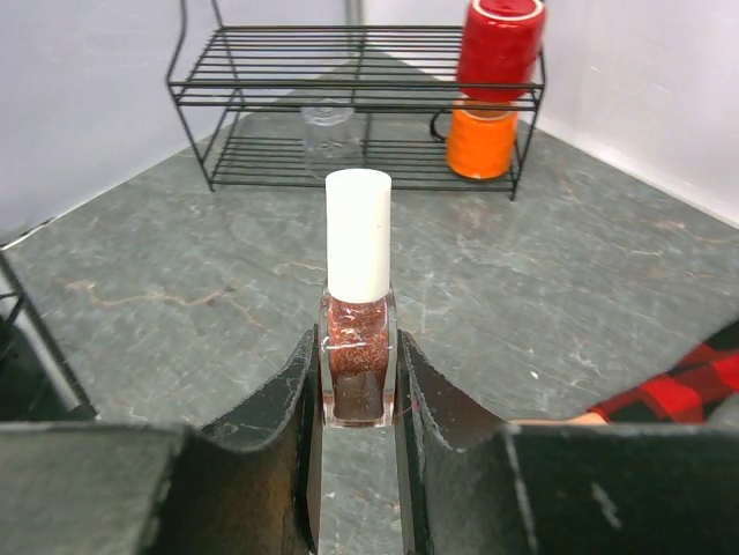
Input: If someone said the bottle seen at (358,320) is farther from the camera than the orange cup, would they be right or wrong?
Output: Wrong
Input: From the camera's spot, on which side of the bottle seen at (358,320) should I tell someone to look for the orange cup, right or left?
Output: Right
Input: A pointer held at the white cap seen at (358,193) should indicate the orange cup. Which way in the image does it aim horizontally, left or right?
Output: Right
